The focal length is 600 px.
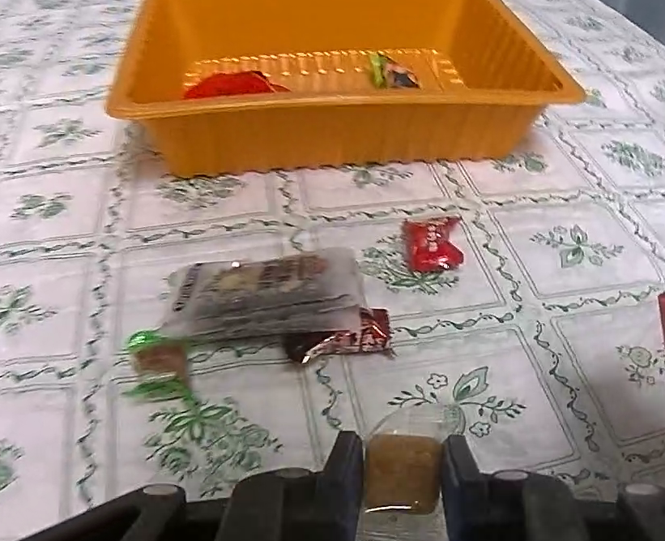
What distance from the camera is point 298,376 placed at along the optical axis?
0.826 ft

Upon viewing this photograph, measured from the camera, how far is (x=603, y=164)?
15.20 inches

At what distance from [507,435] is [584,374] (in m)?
0.052

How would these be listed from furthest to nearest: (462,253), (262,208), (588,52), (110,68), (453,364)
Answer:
(588,52) > (110,68) > (262,208) > (462,253) > (453,364)

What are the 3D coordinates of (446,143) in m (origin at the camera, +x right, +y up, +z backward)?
(0.068, 0.078, -0.360)

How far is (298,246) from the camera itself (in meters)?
0.313

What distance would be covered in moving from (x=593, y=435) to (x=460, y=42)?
1.143ft

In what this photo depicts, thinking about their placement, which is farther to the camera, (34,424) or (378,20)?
(378,20)

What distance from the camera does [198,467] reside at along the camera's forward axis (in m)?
0.219

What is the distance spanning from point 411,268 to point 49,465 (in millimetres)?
191

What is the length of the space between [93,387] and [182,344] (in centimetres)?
4.5

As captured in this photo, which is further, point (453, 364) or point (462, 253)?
point (462, 253)

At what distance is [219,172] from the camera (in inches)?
14.16

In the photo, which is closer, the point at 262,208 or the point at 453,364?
the point at 453,364

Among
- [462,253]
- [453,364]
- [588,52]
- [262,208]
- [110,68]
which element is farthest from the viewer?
[588,52]

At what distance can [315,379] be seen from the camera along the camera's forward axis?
252 millimetres

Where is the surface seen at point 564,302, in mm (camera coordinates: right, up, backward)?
(115, -15, -284)

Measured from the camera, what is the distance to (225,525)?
0.082 metres

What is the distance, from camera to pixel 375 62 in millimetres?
431

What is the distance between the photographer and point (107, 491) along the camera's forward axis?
20.9 cm

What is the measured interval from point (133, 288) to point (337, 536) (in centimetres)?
22.3

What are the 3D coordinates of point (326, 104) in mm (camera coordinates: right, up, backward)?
(-4, 86, -306)

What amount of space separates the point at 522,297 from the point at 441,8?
0.295 metres
